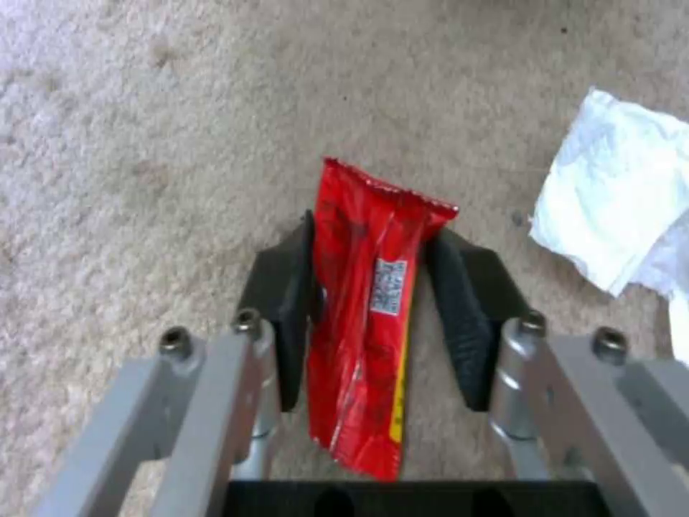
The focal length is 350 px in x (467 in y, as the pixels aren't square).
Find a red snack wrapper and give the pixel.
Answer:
[363, 302]

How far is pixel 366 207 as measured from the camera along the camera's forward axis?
12.0 centimetres

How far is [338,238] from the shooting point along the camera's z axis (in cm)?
12.2

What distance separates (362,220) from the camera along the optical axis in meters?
0.120

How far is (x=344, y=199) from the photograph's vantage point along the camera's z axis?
12.3 cm
